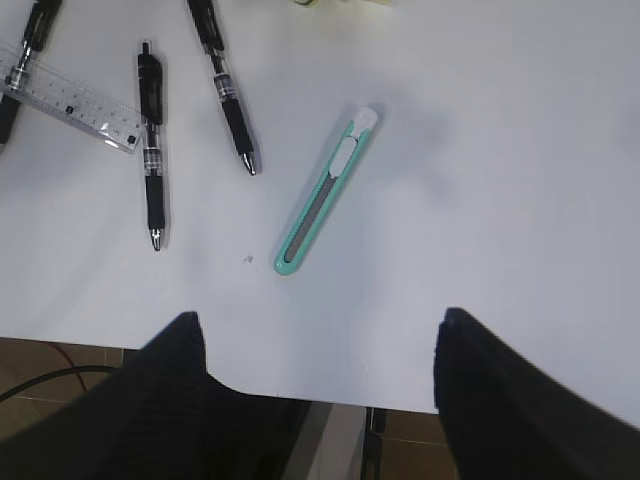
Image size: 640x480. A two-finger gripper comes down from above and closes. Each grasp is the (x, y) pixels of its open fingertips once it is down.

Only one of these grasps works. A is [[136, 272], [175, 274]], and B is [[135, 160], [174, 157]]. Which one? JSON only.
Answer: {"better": "B", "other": "misses"}

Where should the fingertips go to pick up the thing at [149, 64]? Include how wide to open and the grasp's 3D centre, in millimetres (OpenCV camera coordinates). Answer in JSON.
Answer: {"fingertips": [[133, 148], [175, 146]], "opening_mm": 32, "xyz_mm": [-122, -53, 357]}

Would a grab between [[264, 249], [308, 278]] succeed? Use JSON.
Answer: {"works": false, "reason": "off_balance"}

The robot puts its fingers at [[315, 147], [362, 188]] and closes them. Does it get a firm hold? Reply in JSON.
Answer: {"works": true}

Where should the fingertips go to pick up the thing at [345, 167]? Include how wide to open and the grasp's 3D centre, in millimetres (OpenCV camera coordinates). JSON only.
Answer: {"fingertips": [[301, 180], [348, 206]], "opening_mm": 37, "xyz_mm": [2, -19, 339]}

